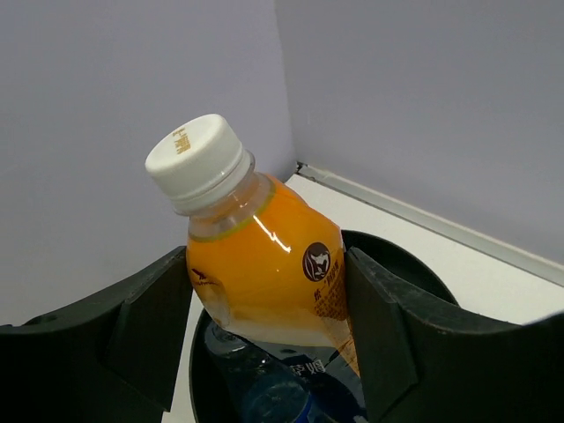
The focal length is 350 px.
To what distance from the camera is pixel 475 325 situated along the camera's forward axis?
0.07 metres

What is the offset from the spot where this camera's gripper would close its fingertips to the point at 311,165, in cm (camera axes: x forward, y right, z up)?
(54.8, 6.0, 12.0)

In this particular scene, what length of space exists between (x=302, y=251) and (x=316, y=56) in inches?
18.58

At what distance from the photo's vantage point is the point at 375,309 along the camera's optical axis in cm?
9.8

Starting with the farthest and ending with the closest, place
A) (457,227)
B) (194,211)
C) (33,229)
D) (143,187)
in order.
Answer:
(457,227)
(143,187)
(33,229)
(194,211)

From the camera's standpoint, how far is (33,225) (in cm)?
34.8

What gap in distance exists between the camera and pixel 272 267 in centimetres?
11.1

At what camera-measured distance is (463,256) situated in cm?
54.0

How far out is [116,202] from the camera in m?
0.41

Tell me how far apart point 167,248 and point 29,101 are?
27.0 centimetres

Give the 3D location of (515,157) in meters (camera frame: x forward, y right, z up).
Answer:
(0.440, 0.297, 0.076)

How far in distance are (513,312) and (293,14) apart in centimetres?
52.2

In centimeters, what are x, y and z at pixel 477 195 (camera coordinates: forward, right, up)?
(51.4, 28.9, 3.2)

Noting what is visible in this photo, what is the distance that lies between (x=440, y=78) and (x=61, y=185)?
45.4 cm

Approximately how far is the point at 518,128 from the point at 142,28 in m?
0.44

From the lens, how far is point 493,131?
0.43 metres

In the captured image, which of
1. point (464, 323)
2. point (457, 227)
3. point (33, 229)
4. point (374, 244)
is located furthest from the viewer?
point (457, 227)

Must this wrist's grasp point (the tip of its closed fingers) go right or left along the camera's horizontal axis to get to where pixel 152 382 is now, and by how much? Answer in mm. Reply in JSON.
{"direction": "left", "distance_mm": 32}

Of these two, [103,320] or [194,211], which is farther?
[194,211]

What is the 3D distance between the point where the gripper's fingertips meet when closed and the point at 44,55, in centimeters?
29.4

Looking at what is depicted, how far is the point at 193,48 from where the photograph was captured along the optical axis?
0.41 metres

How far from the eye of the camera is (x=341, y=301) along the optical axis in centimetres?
13.2

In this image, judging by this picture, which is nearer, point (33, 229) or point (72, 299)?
point (33, 229)

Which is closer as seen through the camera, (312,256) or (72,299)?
(312,256)

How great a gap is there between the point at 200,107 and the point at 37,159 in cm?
20.2

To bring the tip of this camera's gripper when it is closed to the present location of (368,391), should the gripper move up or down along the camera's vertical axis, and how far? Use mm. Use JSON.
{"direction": "down", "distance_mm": 39}

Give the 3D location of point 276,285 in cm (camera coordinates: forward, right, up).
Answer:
(11.2, -0.3, -2.2)
